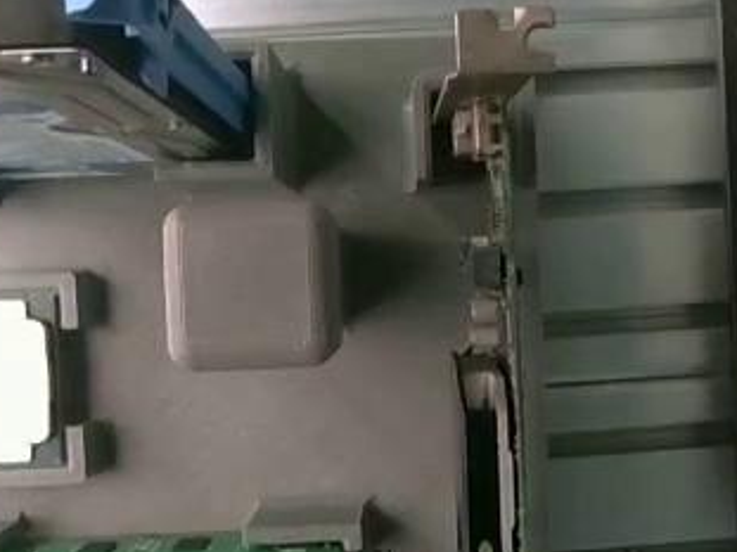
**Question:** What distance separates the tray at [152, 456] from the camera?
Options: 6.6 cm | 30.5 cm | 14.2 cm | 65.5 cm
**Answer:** 30.5 cm

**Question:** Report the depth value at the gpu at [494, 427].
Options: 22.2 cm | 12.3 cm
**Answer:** 22.2 cm

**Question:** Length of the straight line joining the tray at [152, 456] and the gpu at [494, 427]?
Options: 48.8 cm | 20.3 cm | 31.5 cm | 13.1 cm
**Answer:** 13.1 cm

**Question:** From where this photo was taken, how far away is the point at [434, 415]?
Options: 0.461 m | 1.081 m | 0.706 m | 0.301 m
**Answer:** 0.301 m

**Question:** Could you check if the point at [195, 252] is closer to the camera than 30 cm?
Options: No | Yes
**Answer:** Yes

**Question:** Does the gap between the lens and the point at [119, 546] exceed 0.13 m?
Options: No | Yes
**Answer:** Yes

